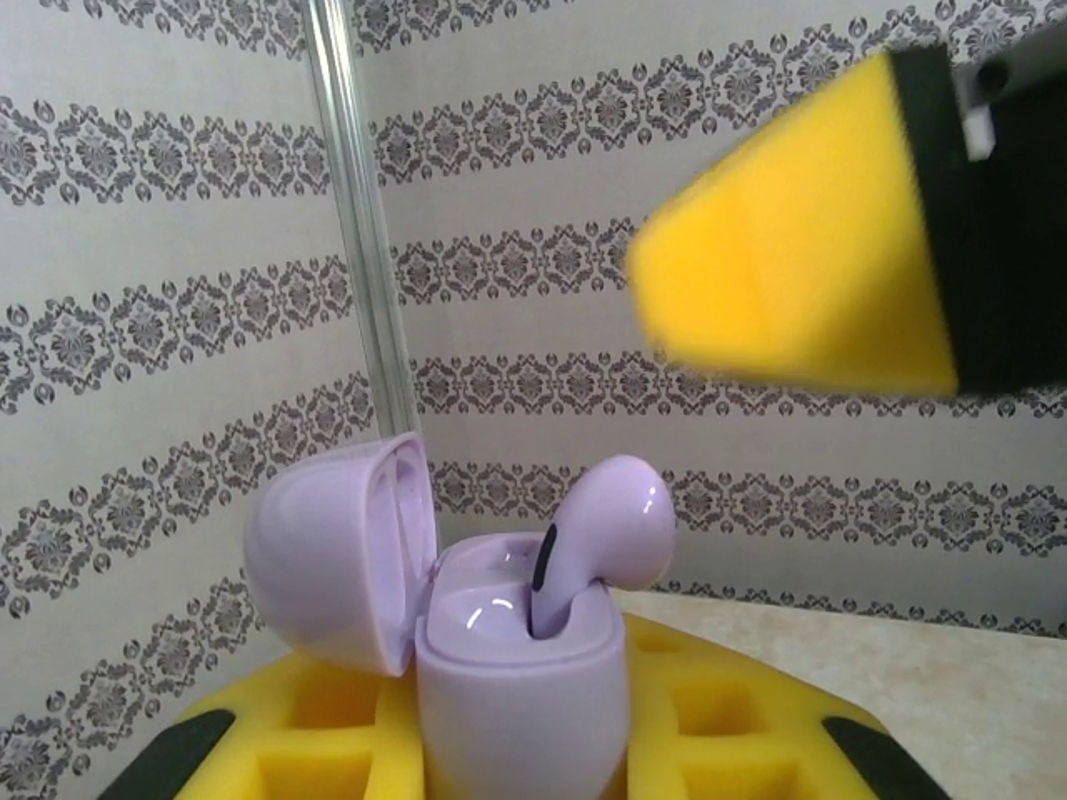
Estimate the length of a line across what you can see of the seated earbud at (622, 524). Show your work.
Actual span ≈ 1.7 cm
Opposite edges: (536, 570), (670, 500)
Apparent span = √((670 - 536)² + (570 - 500)²) = 151 px
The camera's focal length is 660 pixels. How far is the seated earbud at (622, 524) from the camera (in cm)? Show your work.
Depth = focal length · actual span / apparent span = 660 · 1.7 / 151 = 7.4 cm
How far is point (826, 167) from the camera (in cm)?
9.8
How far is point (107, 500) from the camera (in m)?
0.497
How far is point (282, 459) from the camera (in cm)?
66.0
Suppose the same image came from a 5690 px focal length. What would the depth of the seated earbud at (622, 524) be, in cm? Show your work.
Depth = focal length · actual span / apparent span = 5690 · 1.7 / 151 = 64.1 cm
